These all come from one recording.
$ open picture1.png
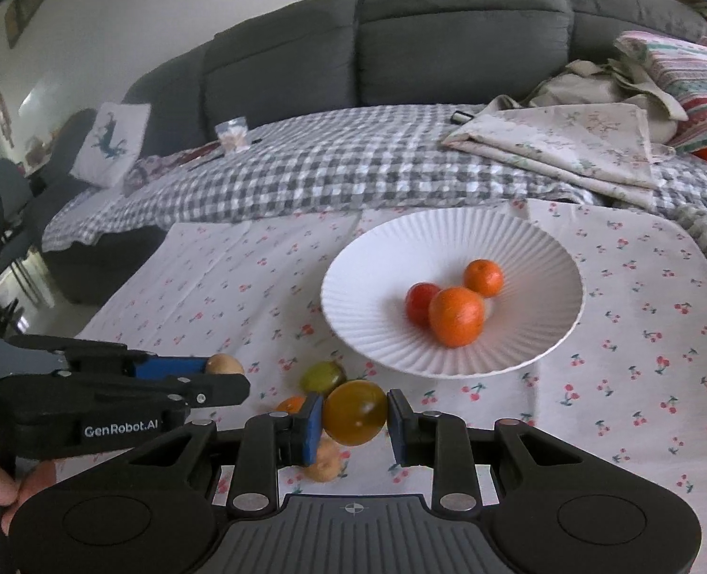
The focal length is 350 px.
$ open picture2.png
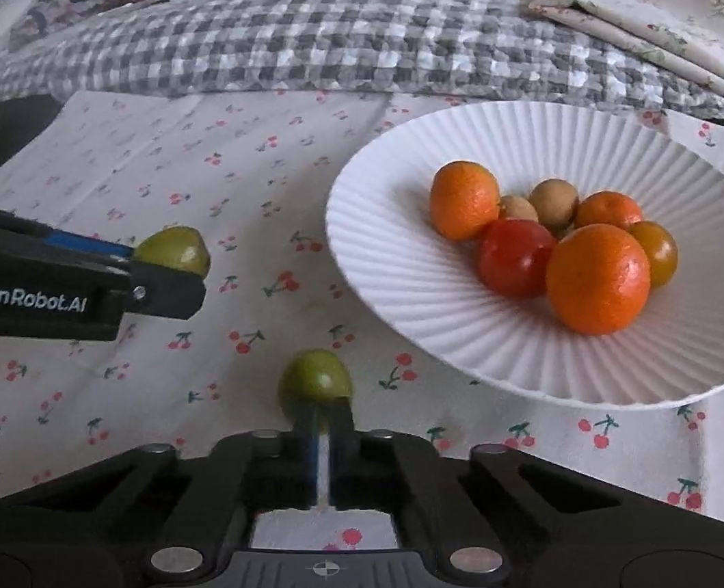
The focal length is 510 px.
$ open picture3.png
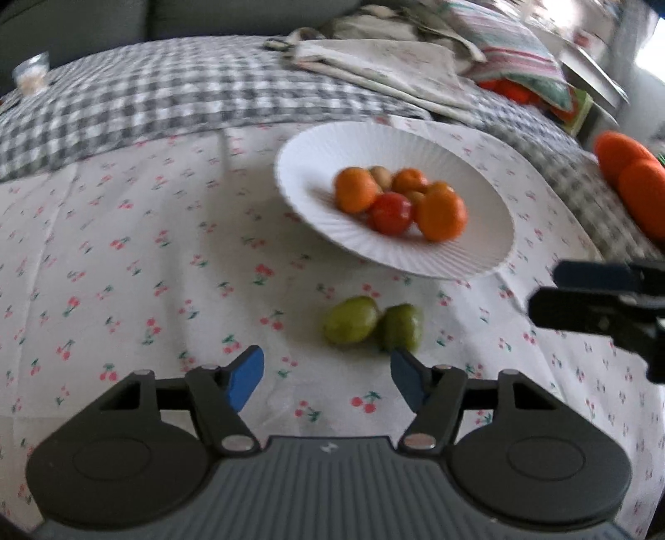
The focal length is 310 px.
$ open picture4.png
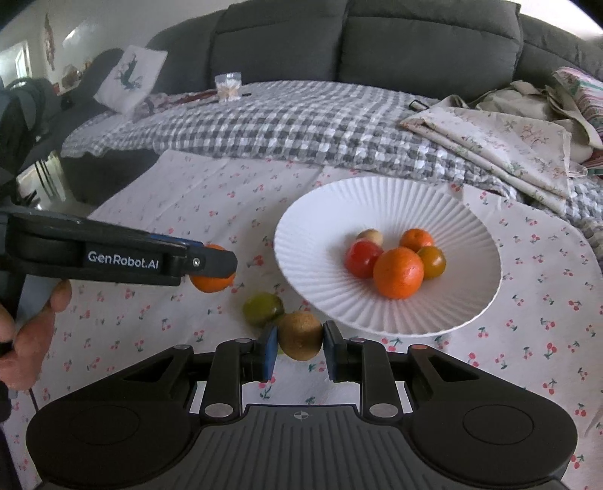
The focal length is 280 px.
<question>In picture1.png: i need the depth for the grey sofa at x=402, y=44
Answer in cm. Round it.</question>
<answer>About 77 cm.</answer>
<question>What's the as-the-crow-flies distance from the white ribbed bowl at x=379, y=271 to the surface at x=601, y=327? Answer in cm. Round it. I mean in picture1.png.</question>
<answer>About 21 cm.</answer>
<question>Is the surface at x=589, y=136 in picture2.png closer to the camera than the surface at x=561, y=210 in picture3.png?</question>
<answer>Yes.</answer>
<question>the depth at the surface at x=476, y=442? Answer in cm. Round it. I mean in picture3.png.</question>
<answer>About 6 cm.</answer>
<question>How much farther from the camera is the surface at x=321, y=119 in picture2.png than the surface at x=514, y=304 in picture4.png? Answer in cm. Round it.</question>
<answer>16 cm.</answer>
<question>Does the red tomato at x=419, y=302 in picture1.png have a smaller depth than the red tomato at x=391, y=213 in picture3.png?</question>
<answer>No.</answer>
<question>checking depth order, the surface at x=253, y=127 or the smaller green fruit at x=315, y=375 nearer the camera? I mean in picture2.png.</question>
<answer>The smaller green fruit at x=315, y=375.</answer>
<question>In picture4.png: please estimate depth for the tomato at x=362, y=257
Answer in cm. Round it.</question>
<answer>About 24 cm.</answer>
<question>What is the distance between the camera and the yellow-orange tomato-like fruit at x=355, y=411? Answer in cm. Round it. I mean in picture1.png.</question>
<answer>About 12 cm.</answer>
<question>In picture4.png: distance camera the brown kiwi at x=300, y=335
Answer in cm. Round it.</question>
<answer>About 12 cm.</answer>
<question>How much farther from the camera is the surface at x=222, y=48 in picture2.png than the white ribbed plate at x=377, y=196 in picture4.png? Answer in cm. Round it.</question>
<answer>12 cm.</answer>
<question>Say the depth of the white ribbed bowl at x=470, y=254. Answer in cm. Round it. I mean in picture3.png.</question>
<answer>About 22 cm.</answer>
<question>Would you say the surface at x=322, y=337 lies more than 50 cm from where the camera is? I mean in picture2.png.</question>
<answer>No.</answer>
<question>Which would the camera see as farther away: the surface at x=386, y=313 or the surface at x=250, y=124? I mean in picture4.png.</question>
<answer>The surface at x=250, y=124.</answer>
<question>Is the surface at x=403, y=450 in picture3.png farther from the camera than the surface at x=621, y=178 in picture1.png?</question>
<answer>No.</answer>
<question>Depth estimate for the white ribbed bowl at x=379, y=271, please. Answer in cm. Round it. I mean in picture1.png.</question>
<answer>About 33 cm.</answer>
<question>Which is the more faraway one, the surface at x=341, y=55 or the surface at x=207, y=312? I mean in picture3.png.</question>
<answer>The surface at x=341, y=55.</answer>
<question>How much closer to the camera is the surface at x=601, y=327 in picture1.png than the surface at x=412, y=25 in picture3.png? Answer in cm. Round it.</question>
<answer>29 cm.</answer>
